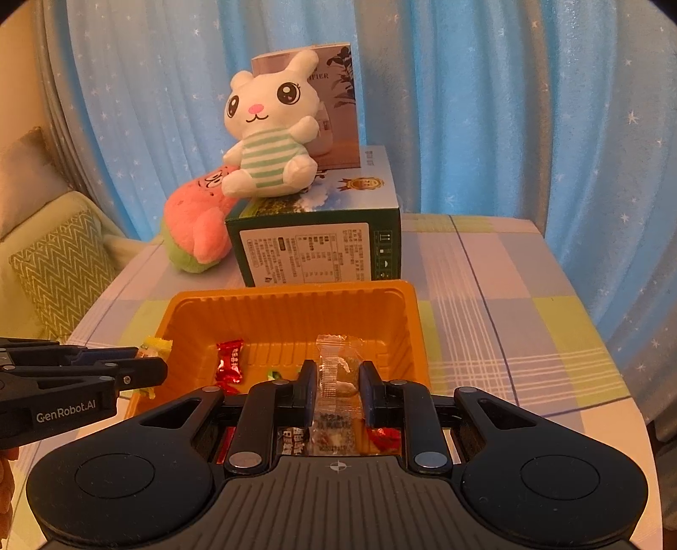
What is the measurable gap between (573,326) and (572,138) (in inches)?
14.56

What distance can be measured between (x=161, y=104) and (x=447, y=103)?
0.758m

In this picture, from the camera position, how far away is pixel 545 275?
0.400m

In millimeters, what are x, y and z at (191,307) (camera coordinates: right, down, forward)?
(-166, 16, 334)

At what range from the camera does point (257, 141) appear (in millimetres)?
320

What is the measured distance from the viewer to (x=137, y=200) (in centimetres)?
102.8

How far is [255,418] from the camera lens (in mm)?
73

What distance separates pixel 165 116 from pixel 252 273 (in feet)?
2.280

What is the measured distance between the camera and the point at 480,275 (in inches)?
16.38

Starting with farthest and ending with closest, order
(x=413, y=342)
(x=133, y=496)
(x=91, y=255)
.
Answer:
(x=91, y=255) > (x=413, y=342) > (x=133, y=496)

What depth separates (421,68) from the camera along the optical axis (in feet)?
1.424

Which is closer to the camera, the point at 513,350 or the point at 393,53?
the point at 513,350

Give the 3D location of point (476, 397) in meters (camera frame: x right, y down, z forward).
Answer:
(0.040, 0.030, 0.082)

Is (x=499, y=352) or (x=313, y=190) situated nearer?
(x=499, y=352)

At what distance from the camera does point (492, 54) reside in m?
0.396

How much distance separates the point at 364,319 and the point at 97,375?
256 millimetres

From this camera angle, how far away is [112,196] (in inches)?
40.90

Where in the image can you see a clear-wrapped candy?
(339, 372)
